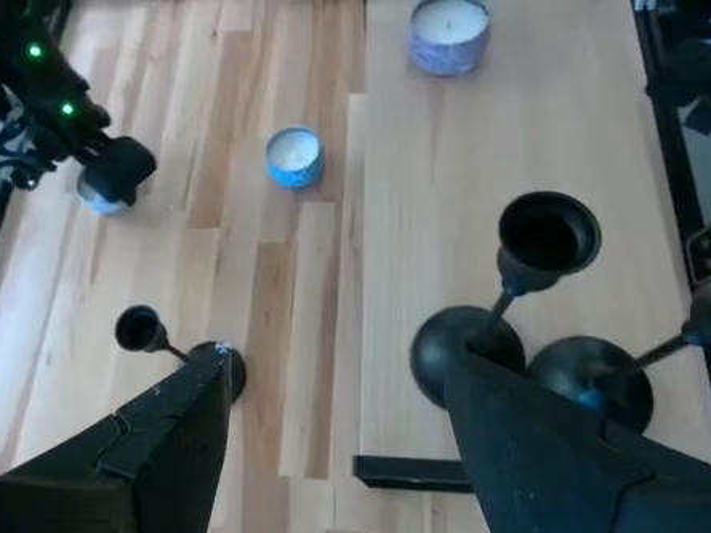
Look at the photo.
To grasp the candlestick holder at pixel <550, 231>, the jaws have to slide right.
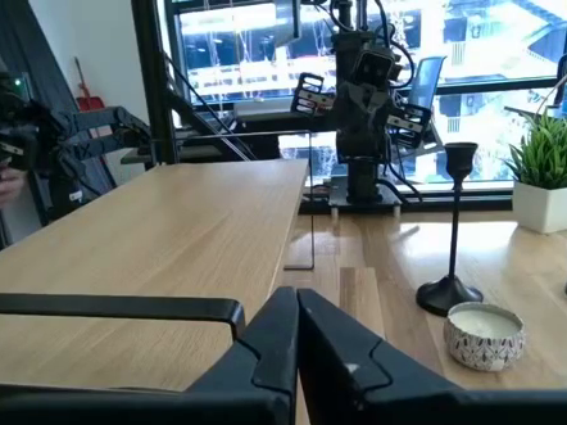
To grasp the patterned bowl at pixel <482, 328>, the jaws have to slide right.
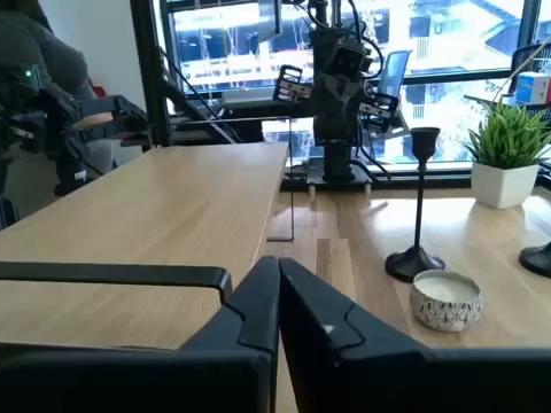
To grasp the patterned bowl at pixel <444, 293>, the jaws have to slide right.
